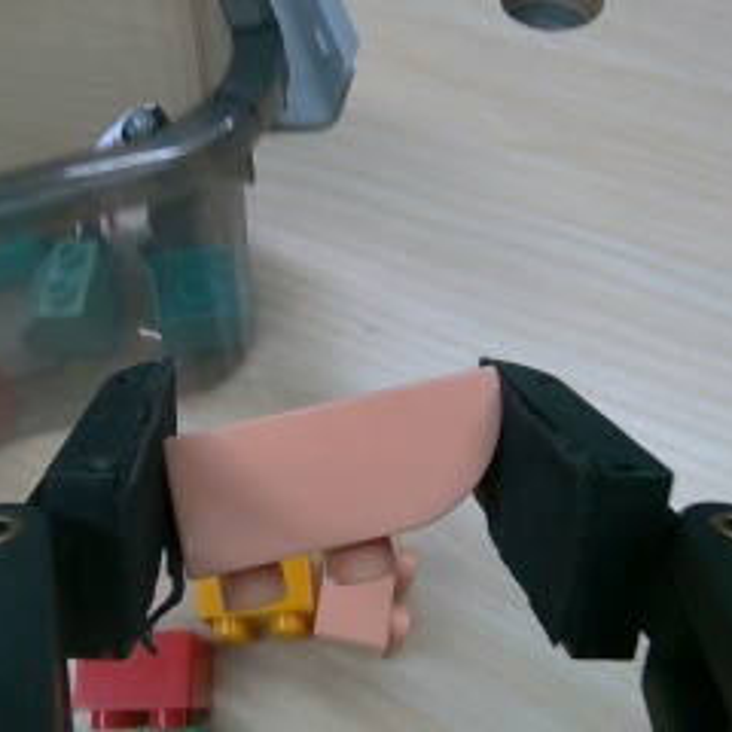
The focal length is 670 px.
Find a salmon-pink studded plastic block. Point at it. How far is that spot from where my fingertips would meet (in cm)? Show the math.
Where the fingertips would meet: at (322, 404), depth ≈ 11.2 cm
Salmon-pink studded plastic block: at (312, 480), depth ≈ 8.8 cm
Forward = object depth − fingertip depth = 8.8 − 11.2 = -2.4 cm
Right of the fingertips ≈ -0.3 cm
Down from the fingertips ≈ 0.9 cm
Straight-line distance = √(forward² + right² + down²) = √((-2.4)² + (-0.3)² + 0.9²) = 2.6 cm
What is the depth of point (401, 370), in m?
0.243
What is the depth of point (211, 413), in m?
0.243
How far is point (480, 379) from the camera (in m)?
0.093
